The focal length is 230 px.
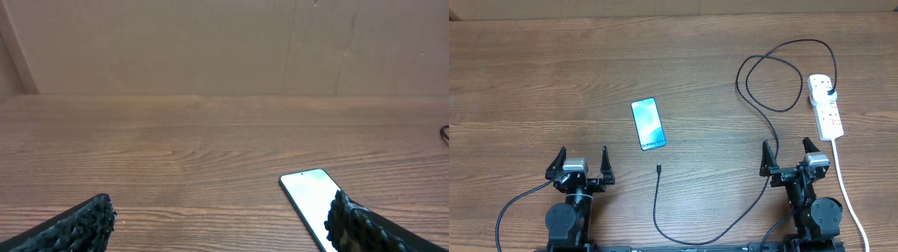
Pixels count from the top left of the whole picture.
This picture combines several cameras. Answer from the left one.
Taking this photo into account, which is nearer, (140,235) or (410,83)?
(140,235)

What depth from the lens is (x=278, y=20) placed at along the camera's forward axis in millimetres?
521

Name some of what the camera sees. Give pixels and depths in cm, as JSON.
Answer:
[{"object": "brown cardboard wall", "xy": [224, 45], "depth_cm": 54.7}]

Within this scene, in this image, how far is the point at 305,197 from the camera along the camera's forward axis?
30.3 centimetres

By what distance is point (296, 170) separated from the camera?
36.0 centimetres

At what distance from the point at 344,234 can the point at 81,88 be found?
682 mm

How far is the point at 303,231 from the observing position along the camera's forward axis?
10.59 inches

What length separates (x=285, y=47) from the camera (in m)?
0.554

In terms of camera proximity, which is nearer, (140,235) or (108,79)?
(140,235)

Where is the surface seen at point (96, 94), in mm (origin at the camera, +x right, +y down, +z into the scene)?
(-348, -86, 614)

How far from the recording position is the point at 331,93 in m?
0.619

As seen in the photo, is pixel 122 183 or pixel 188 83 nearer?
pixel 122 183

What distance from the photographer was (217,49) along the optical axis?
55.1cm

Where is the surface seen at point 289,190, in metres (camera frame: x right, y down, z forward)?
(0.088, 0.088, 0.312)

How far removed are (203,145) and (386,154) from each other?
32.2 cm

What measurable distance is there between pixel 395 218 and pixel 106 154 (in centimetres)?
44.0

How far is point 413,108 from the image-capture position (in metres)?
0.551

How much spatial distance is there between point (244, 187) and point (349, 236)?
25.1cm
